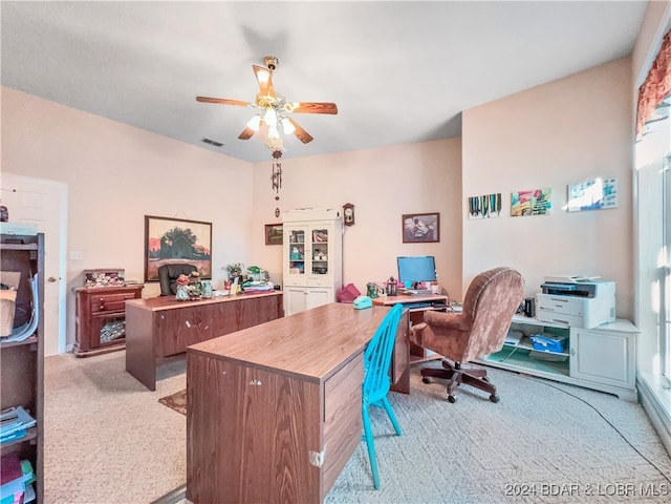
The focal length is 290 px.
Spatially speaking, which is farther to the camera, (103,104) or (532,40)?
(103,104)

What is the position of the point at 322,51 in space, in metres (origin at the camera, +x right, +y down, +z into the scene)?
(-0.11, -1.67, 2.38)

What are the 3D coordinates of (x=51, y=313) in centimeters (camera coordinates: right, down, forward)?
(-326, 71, 328)

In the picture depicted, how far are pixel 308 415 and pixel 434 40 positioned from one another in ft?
8.99

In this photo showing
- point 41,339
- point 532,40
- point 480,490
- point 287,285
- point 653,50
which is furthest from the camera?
point 287,285

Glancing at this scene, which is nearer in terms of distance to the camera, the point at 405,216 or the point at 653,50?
the point at 653,50

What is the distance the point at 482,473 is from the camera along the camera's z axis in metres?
1.53

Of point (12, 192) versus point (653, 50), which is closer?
point (653, 50)

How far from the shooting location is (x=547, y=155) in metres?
2.88

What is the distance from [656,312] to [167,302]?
414 cm

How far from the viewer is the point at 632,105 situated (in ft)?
8.04

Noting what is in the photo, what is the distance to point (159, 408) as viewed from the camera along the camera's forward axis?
2154 millimetres

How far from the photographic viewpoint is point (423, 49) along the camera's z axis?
7.81 ft

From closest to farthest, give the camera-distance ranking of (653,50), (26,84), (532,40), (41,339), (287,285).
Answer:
1. (41,339)
2. (653,50)
3. (532,40)
4. (26,84)
5. (287,285)

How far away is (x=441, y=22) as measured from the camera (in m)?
2.10

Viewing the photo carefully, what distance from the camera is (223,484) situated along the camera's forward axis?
1.16 meters

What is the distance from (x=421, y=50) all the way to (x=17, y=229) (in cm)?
283

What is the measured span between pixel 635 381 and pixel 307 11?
3.73 m

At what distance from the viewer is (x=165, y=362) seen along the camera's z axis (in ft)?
10.1

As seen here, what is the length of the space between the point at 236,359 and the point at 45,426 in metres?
1.91

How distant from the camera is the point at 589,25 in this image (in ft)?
7.06

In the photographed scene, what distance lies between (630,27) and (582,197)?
131cm

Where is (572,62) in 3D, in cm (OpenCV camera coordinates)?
(214, -170, 256)
